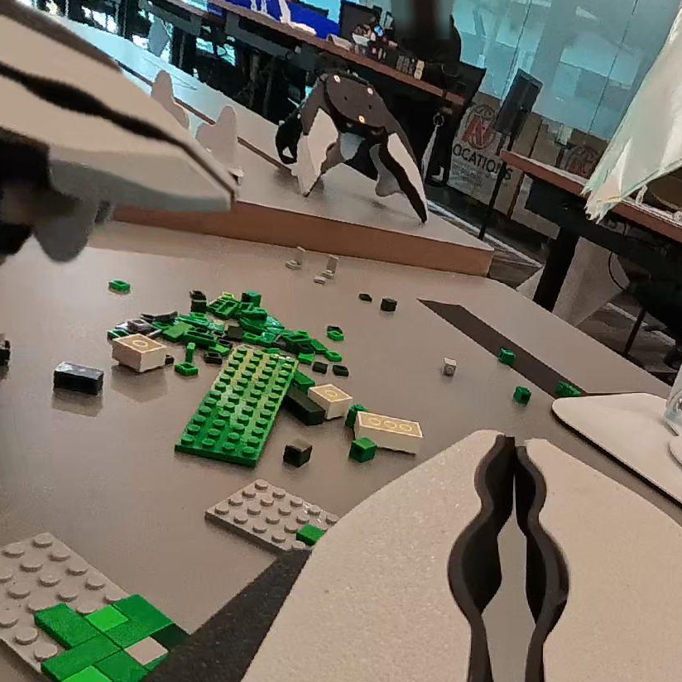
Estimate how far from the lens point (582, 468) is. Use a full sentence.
The camera sees point (582, 468) at a depth of 10.5 cm.

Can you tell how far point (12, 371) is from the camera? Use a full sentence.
Point (12, 371) has a depth from the camera of 32.9 cm.

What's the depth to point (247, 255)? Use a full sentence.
The distance between the lens and point (247, 255) is 58.8 cm.

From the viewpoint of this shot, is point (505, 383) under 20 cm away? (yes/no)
no

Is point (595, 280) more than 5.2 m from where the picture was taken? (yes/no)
no

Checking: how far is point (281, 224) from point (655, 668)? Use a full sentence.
Point (281, 224) and point (655, 668) sit about 59.1 cm from each other.

